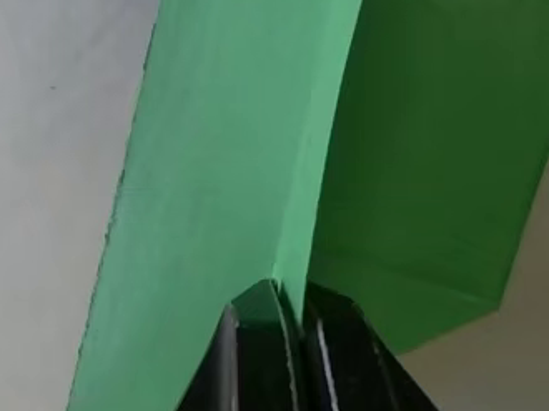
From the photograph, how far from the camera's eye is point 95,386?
136 mm

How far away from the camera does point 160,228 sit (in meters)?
0.139

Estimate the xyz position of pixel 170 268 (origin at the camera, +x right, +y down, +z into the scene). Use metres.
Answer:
(-0.022, 0.013, 0.133)

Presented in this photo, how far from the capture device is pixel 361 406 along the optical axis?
6.6cm

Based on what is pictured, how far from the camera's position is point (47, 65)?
0.616ft

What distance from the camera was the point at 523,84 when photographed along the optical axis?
0.108 metres

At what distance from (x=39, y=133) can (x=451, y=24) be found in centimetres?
11.9

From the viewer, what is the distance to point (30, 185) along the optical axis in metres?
0.174

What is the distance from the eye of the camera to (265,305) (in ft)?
0.269

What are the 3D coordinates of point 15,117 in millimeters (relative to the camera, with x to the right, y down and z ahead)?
(-76, -26, 189)

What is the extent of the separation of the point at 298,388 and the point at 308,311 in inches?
0.54

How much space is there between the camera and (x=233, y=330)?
75 mm

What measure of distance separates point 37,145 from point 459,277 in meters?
0.123

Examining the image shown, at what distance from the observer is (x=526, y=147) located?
10.7 centimetres

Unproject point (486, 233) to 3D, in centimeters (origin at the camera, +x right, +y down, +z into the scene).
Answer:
(3.3, 0.5, 10.6)
